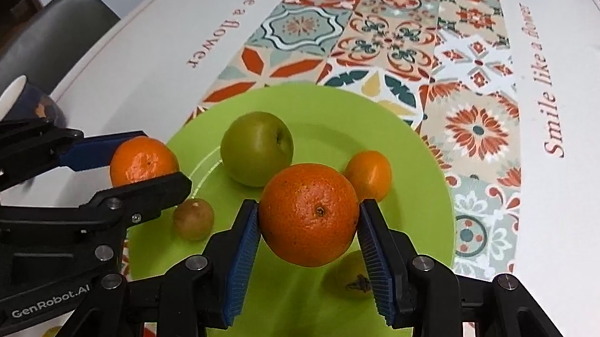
- Would the tan round fruit at pixel (193, 216) need a longer hook than the big orange at pixel (308, 205) to pull it in to the camera?
- Yes.
- Which side of the tan round fruit at pixel (193, 216), right or left, should a spoon go if it must sit between the tan round fruit at pixel (193, 216) and the big orange at pixel (308, 205) in the picture?
- Right.
- A guess about which side of the big orange at pixel (308, 205) the tan round fruit at pixel (193, 216) is on turned out incorrect. Which side was guessed, left or right?
- Right.
- To get the small orange at pixel (142, 157) out of the picture by the longest sideways route, do I slide it right or left?
- Right.
- Panning which way, left or right, would be a mistake if you want the small orange at pixel (142, 157) centred in the shot?
- Right.
- Would the big orange at pixel (308, 205) need a longer hook than the tan round fruit at pixel (193, 216) to pull it in to the camera?
- No.
